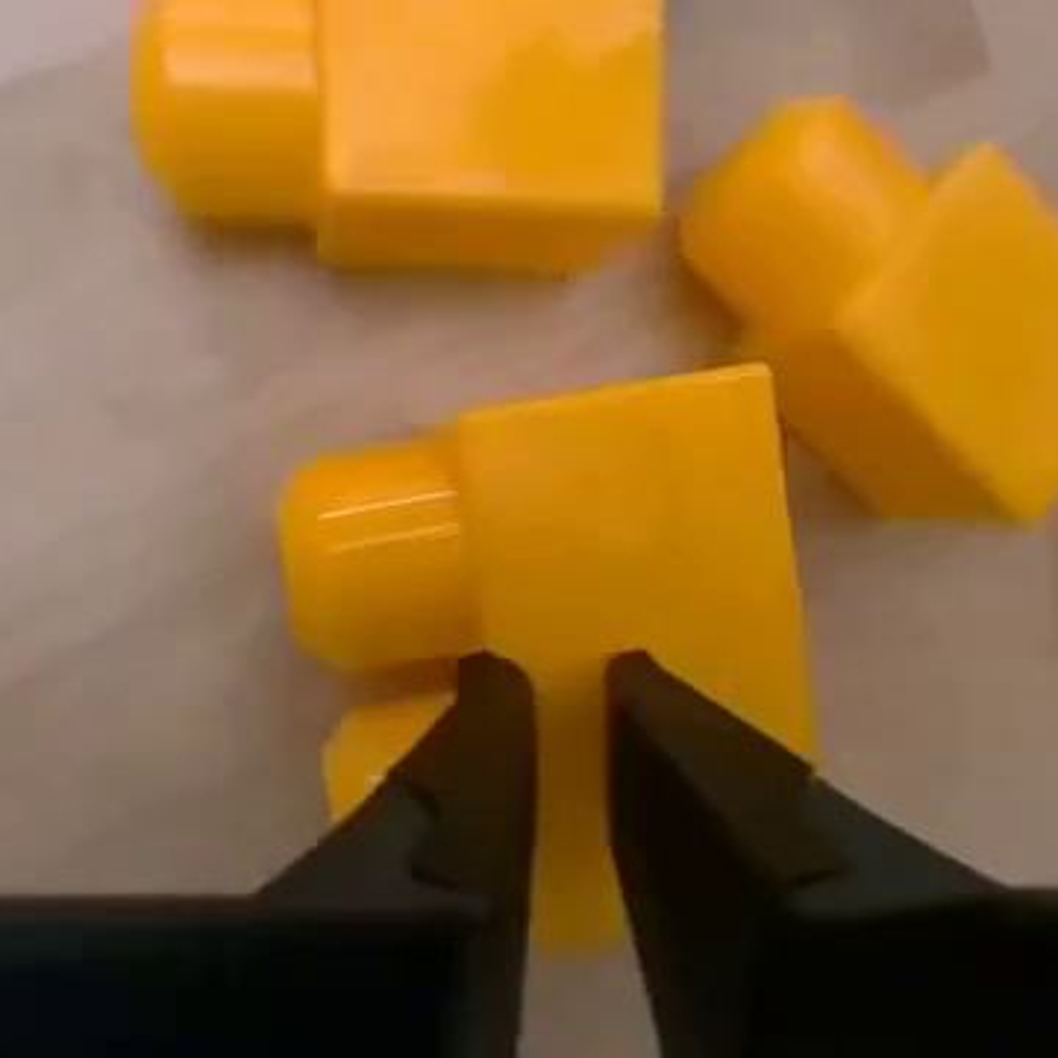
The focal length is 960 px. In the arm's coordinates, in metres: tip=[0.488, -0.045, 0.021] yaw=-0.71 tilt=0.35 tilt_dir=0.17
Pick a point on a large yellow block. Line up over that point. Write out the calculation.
Large yellow block: at (586, 542)
Where the gripper would land: (504, 664)
Error right in the picture ≈ 0.000 m
Error up in the picture ≈ 0.020 m
Picture right, in the arm's axes = (cos(yaw), sin(yaw)) = (cos(-0.71), sin(-0.71)) = (0.758, -0.652)
Picture up, in the arm's axes = (-sin(yaw), cos(yaw)) = (0.652, 0.758)
Move = error right * picture right + error up * picture up = 0.000 * (0.758, -0.652) + 0.020 * (0.652, 0.758) = (0.013, 0.015) m
Goal = tip + move = (0.488, -0.045) + (0.013, 0.015) = (0.501, -0.030) m
Length of the move = sqrt(0.013^2 + 0.015^2) = 0.01985 m
Lined up already (within 0.02 m)? 0.01985 < 0.02, so yes
